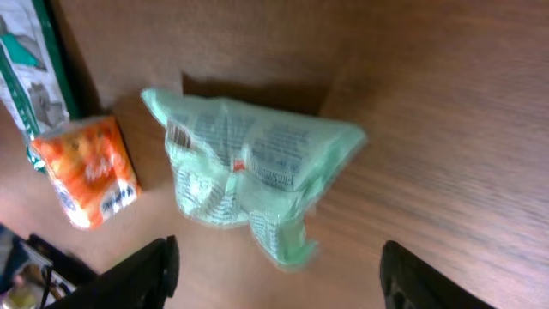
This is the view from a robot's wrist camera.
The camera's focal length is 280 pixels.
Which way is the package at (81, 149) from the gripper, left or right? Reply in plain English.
The package at (81, 149)? left.
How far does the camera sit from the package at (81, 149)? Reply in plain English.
The camera is 189 millimeters from the package at (81, 149).
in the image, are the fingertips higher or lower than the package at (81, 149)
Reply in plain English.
The fingertips are lower in the image.
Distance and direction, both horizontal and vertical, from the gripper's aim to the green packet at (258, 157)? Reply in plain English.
Approximately 6 millimeters to the left and 21 millimeters up.
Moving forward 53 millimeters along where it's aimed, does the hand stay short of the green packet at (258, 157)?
Nope.
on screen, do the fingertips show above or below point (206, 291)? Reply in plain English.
The fingertips appear above point (206, 291) in the camera image.
